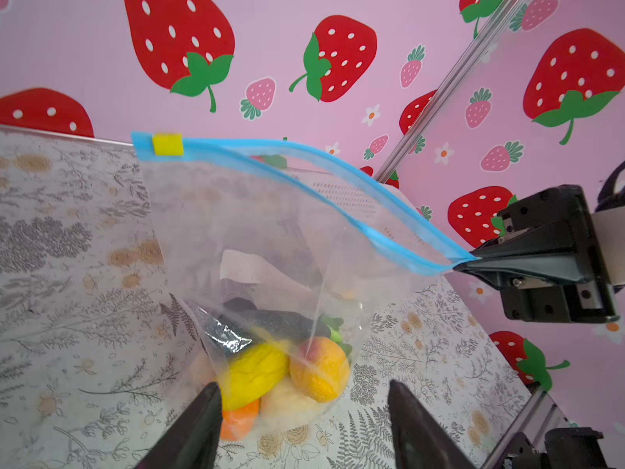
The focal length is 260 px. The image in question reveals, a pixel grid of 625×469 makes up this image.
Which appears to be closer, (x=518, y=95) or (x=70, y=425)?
(x=70, y=425)

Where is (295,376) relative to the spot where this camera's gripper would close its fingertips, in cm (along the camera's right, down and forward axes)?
(-1.5, 8.7, 18.1)

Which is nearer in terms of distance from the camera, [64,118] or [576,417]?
[64,118]

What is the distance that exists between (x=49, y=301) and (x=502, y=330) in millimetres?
949

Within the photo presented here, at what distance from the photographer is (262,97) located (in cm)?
60.5

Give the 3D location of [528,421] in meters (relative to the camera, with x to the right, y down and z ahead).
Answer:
(0.468, 0.378, 0.560)

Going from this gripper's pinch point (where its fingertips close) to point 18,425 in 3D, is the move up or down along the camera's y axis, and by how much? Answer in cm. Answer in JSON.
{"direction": "down", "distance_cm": 11.2}

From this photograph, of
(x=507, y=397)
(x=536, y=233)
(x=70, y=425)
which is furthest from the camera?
(x=507, y=397)

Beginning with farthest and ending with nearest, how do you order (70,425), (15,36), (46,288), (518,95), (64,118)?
1. (518,95)
2. (64,118)
3. (15,36)
4. (46,288)
5. (70,425)

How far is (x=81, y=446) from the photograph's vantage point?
0.240m

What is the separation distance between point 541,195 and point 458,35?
2.309ft

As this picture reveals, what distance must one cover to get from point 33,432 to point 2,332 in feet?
0.348

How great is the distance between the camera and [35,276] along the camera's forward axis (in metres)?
0.309

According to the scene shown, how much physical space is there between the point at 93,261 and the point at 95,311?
0.235ft

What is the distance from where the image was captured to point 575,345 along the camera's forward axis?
61.0cm

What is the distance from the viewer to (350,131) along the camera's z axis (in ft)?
2.612

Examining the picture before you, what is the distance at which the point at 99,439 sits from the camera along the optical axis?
0.249 metres

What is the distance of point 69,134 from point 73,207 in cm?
19.4

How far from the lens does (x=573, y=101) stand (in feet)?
2.011

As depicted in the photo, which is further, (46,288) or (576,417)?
(576,417)

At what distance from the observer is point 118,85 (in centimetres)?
47.0

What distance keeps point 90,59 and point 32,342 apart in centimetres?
41.1

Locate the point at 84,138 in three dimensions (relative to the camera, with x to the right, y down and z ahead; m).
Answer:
(-0.432, -0.170, 0.494)

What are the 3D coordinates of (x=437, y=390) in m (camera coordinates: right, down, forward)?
(0.238, 0.279, 0.495)

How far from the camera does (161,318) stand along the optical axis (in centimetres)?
34.6

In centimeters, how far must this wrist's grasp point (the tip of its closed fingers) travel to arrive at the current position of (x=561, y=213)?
23.9

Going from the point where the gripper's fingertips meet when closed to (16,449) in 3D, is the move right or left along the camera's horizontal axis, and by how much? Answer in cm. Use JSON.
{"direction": "left", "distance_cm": 26.5}
